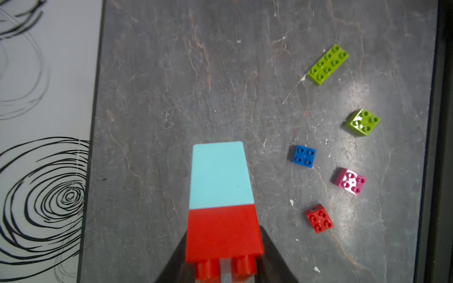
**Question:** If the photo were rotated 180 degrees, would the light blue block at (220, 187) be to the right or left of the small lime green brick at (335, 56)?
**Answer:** Right.

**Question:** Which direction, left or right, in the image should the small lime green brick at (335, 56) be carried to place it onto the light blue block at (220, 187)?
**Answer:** Left.

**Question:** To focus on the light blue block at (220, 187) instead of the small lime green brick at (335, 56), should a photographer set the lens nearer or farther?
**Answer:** Nearer.

